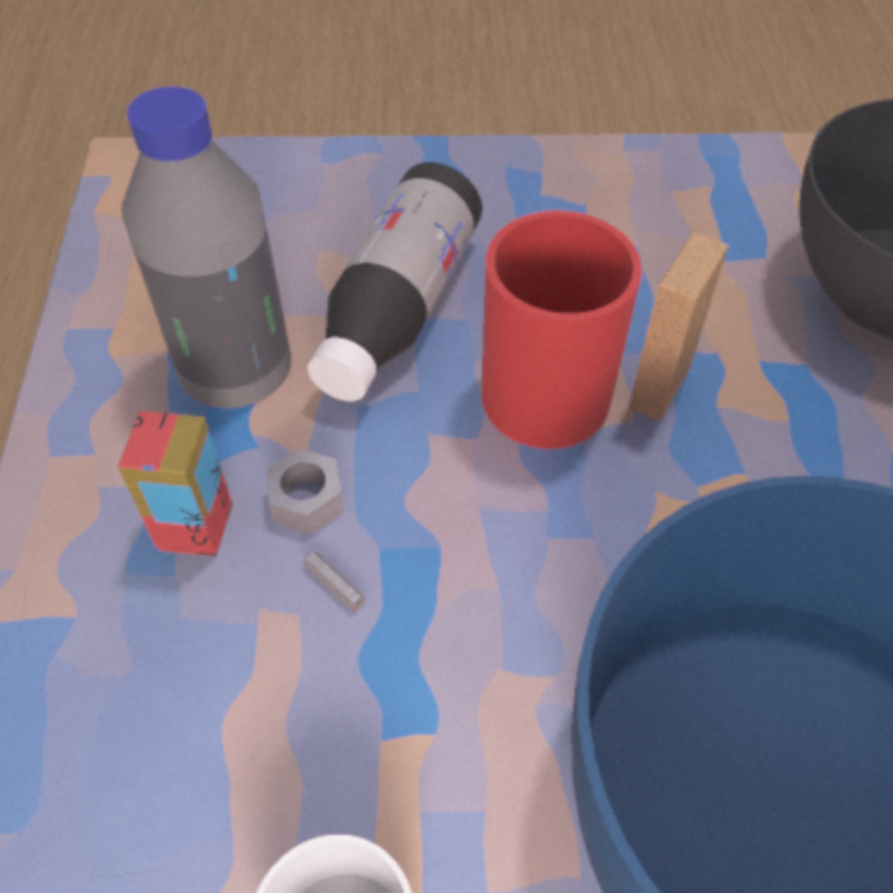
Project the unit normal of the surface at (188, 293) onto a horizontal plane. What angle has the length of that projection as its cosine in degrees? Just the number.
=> 0
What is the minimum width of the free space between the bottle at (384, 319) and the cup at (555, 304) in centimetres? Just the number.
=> 3.5
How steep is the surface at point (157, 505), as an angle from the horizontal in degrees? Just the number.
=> 90
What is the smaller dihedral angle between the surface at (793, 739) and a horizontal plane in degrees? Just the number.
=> 0
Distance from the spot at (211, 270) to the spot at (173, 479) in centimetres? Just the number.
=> 9.1
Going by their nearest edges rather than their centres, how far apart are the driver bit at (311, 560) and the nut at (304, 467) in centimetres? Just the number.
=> 1.2
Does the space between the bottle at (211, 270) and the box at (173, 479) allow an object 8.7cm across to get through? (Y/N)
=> N
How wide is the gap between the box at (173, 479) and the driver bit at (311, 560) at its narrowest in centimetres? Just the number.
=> 3.9
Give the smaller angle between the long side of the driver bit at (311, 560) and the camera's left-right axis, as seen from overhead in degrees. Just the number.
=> 45
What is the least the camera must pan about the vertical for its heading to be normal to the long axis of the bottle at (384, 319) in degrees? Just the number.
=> 69
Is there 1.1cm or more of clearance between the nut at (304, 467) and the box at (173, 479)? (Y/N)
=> Y
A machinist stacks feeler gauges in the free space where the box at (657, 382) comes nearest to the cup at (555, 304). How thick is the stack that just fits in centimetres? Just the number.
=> 0.8
